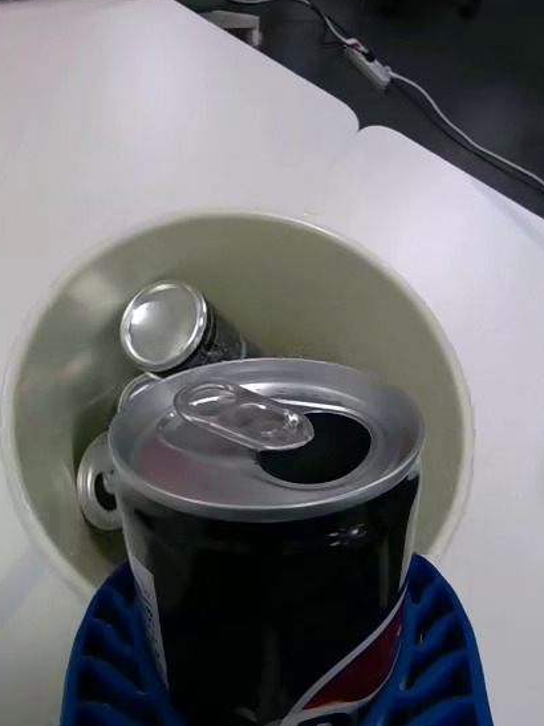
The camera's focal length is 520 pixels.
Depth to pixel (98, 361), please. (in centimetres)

28.7 centimetres

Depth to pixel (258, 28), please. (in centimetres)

215.9 centimetres

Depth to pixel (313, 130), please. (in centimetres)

64.5 centimetres

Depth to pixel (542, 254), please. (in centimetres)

61.7 centimetres

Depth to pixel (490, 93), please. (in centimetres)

226.0 centimetres

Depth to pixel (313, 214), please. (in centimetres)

58.6 centimetres

